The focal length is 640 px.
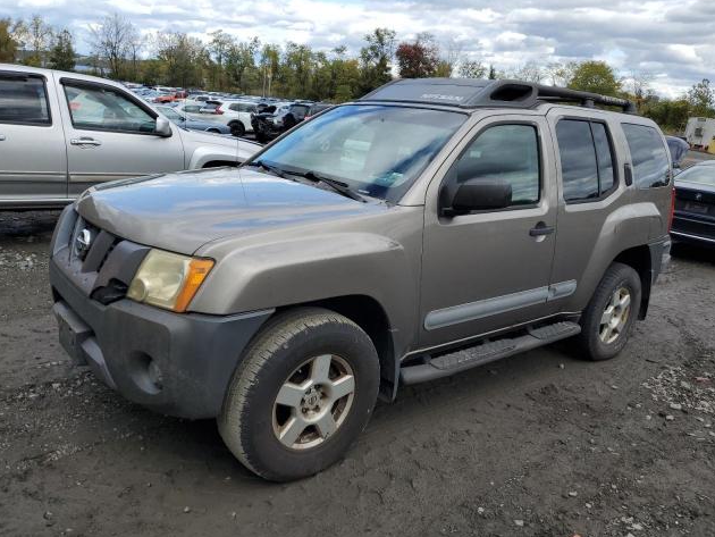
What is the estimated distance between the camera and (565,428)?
3.85 metres

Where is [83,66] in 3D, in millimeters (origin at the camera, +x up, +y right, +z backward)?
(22238, -30169, -70636)

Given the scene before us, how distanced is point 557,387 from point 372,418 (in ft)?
4.81

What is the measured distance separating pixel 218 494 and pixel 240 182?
162 cm

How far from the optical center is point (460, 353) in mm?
3709

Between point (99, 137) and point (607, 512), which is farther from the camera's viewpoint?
point (99, 137)

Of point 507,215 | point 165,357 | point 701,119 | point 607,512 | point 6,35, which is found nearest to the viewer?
point 165,357

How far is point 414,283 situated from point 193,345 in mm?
1211

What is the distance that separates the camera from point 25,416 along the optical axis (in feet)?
11.2

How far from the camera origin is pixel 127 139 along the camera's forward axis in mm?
7174

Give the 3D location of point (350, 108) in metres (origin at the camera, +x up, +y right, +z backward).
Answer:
(1.08, -0.05, -4.34)

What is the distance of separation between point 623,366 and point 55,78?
247 inches

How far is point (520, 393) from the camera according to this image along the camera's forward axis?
4.29m

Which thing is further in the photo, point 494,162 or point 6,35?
point 6,35

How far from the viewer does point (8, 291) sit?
211 inches

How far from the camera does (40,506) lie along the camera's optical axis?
272cm

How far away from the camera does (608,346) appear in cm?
497

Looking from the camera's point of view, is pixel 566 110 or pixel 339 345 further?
pixel 566 110

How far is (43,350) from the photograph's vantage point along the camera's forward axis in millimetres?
4210

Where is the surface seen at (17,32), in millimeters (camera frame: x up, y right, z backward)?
(24996, -35990, -67961)

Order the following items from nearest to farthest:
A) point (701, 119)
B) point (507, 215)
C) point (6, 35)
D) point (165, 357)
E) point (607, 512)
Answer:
point (165, 357)
point (607, 512)
point (507, 215)
point (701, 119)
point (6, 35)

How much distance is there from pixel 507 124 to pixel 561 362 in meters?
2.03

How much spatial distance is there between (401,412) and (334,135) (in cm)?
176
